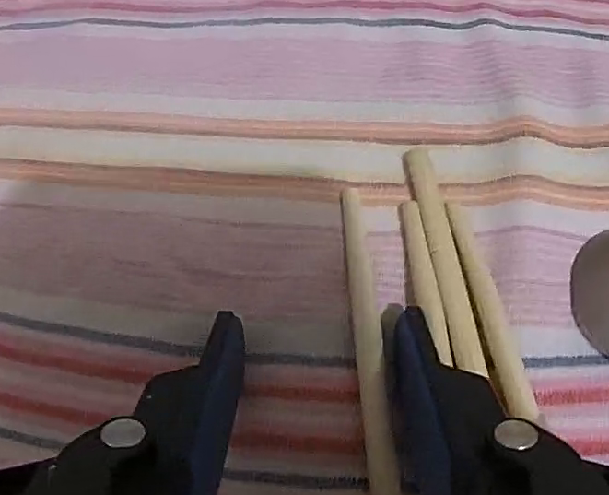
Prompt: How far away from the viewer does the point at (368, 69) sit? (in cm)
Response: 16.1

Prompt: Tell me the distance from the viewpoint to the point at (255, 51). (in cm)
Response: 16.7

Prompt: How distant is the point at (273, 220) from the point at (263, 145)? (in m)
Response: 0.024

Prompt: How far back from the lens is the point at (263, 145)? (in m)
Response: 0.150

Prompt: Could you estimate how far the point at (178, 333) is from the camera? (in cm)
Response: 12.7

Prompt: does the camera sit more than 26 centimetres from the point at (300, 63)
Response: no

